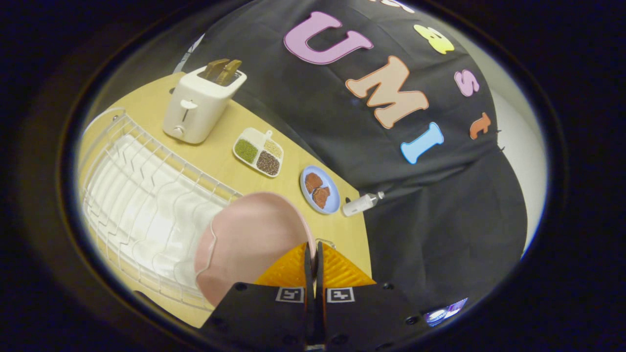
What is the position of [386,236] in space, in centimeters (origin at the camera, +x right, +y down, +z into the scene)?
(51.2, 45.6, 102.7)

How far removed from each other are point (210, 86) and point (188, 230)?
33.3cm

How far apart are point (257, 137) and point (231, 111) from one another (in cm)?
17.6

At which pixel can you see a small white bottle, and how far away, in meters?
(361, 203), 0.606 meters

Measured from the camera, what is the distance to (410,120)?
0.67m

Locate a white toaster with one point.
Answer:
(197, 105)

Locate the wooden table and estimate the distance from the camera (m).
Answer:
(220, 161), 0.371 m

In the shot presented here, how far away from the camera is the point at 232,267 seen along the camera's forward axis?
18.6 cm

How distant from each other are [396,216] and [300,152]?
88.2 cm

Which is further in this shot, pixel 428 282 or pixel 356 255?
pixel 428 282

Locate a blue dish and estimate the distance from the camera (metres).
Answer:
(331, 204), 0.611 metres

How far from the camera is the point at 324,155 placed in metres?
0.86

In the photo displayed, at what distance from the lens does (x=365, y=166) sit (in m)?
0.90

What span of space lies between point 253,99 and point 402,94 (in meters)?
0.71

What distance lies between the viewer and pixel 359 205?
2.005ft

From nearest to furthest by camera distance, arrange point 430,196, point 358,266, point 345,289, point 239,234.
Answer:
point 345,289 → point 239,234 → point 358,266 → point 430,196

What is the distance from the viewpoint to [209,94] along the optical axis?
21.5cm

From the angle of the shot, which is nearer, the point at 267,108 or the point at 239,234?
the point at 239,234

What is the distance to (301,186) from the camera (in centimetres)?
53.8

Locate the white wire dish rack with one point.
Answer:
[142,195]

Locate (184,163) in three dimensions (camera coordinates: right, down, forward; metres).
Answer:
(-0.246, -0.040, 0.222)

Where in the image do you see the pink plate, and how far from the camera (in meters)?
[244,234], 0.220 meters

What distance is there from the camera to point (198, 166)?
311 mm
